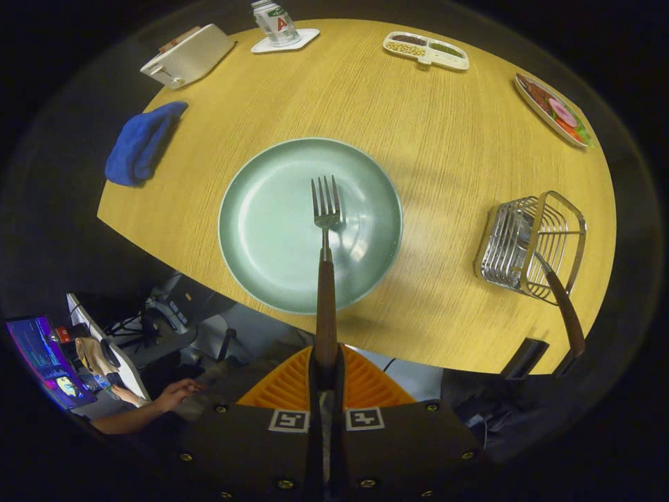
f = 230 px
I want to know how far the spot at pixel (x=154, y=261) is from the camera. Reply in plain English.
Approximately 1014 mm.
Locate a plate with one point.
(x=260, y=209)
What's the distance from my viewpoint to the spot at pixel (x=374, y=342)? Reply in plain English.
It's 257 mm away.
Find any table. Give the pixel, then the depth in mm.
(x=428, y=173), 245 mm
